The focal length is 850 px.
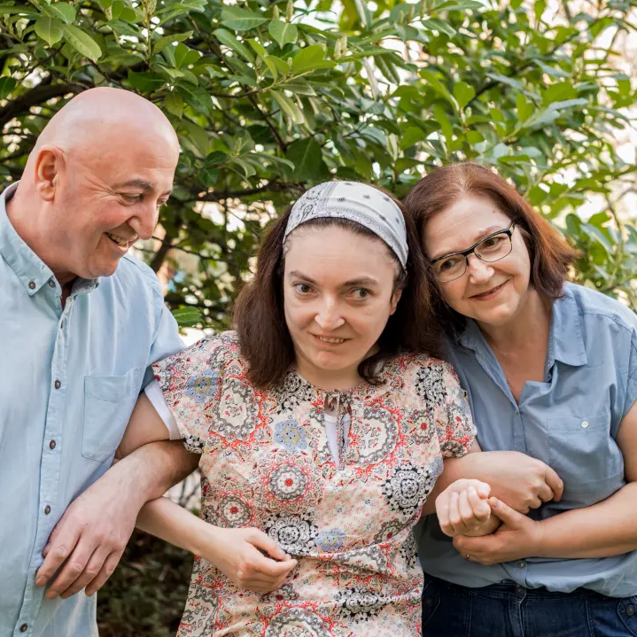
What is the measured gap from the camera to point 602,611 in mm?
2385

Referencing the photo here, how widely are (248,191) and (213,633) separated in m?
1.55

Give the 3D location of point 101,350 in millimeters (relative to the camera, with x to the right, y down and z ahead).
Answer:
(-565, 83, 2202)

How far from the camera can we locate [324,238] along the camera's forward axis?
211 centimetres

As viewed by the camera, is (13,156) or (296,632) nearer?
(296,632)

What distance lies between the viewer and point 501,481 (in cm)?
224

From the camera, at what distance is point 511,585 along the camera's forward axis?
241cm

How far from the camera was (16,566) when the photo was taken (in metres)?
1.93

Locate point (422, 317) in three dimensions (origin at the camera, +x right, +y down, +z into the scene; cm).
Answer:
(29, 0, 235)

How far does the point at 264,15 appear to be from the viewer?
106 inches

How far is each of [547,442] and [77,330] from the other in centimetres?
131

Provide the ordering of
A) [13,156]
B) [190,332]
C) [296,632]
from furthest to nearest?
[190,332] → [13,156] → [296,632]

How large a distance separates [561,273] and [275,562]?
118 cm

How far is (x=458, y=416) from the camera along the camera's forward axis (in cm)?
230

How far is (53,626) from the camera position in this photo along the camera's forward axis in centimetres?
210

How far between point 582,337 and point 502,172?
747 millimetres

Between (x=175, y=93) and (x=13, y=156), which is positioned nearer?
(x=175, y=93)

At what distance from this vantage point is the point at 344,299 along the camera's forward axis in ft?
6.88

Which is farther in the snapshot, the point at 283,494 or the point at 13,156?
the point at 13,156

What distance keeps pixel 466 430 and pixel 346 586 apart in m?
0.52

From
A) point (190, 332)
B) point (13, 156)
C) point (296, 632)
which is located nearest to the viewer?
point (296, 632)

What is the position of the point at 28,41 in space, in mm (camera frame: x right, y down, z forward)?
(-902, -863, 2630)

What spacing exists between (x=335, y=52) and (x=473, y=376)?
1027mm
